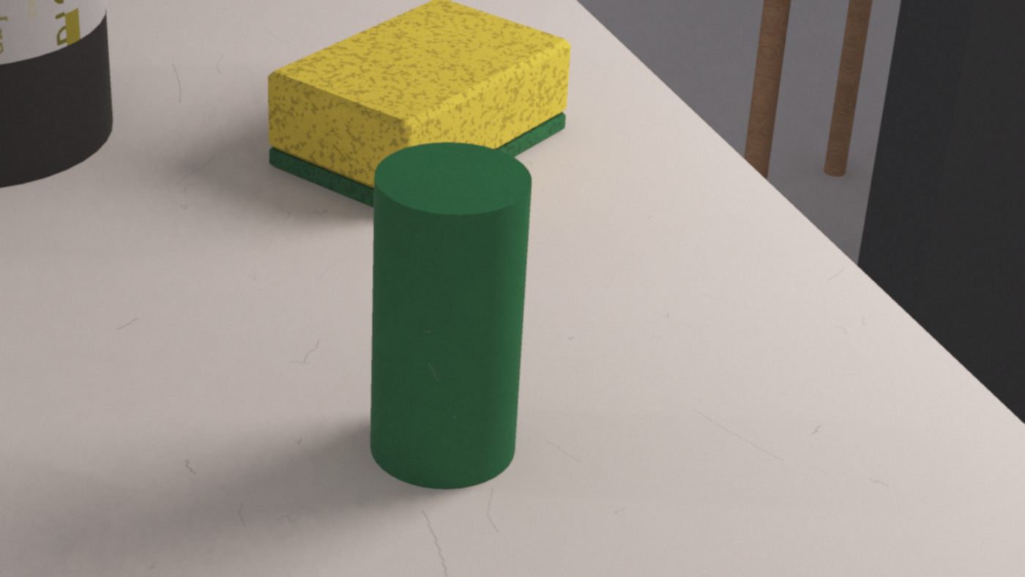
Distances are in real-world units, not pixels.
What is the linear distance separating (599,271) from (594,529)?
12.1cm

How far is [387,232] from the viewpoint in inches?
16.71

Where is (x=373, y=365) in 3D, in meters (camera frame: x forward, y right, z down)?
(0.450, -0.033, 0.018)

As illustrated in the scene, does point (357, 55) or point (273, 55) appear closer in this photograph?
point (357, 55)

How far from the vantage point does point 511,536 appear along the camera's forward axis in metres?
0.438

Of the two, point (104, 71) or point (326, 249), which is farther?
point (104, 71)

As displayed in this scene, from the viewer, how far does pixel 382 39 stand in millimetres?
602

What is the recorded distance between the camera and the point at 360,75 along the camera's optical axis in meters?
0.577

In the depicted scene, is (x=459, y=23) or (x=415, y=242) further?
(x=459, y=23)

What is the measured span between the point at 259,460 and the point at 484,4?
300mm

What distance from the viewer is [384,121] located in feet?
1.818

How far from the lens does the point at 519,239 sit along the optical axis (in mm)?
428

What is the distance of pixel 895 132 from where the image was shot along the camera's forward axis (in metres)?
1.659

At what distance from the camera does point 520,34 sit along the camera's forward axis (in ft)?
2.002

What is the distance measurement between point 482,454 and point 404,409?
0.073 ft

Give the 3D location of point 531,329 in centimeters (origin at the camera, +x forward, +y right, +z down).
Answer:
(51.6, 0.5, 1.1)

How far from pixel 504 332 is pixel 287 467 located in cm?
6.5
